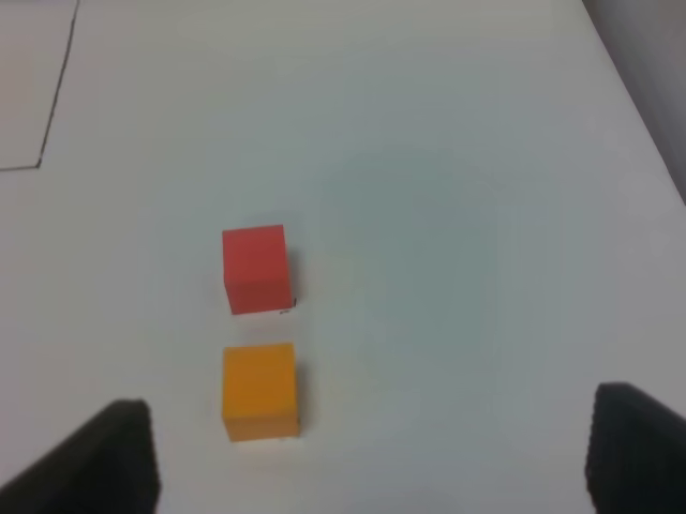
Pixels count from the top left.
Prompt: Check whether the red cube at <255, 259> sits less than 20 centimetres away from the jaw tips.
Response: no

Prompt: Can you confirm the orange cube at <261, 398> lies to the right of the end effector?
Response: no

Prompt: how far forward along the approach axis is the orange cube at <261, 398> relative to the finger tips
I need it in centimeters. Write numbers in words.
Response: twenty centimetres

